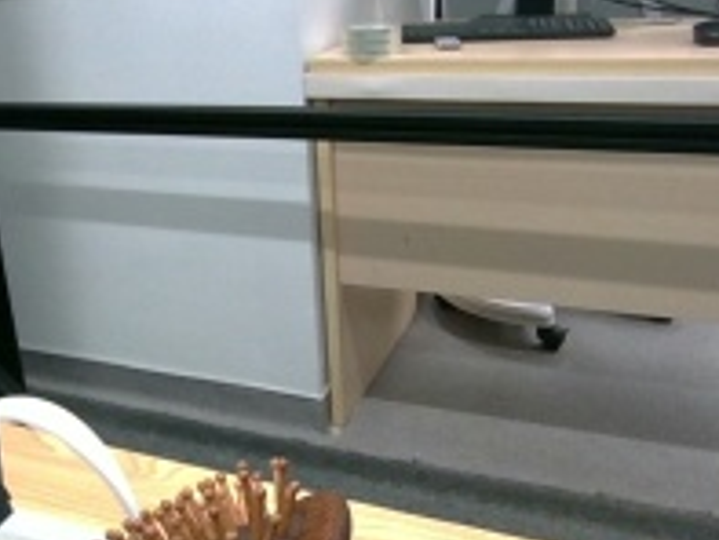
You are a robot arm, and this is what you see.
**Question:** Please compute the straight-line distance between the wooden desk at column 698, row 217 and the spot at pixel column 96, row 293. Round it.
**Answer:** around 1.2 m

**Question:** Please compute the straight-line distance between the spot at pixel column 509, row 56 and the spot at pixel column 651, row 56. Round it.
**Answer:** around 0.2 m

**Question:** Please compute the straight-line distance between the spot at pixel column 636, row 206 and the spot at pixel column 264, row 341. Round it.
**Answer:** around 0.7 m

**Question:** Please compute the straight-line distance between the spot at pixel column 381, row 319 and the spot at pixel column 155, row 235. Round it.
**Answer:** around 0.6 m

**Question:** Which is closer to where the photo was taken from, the spot at pixel column 96, row 293 or the wooden desk at column 698, row 217?
**Answer:** the wooden desk at column 698, row 217

**Question:** Where along the depth axis is the spot at pixel column 636, row 206, counting from the camera? Round it.
**Answer:** around 1.3 m

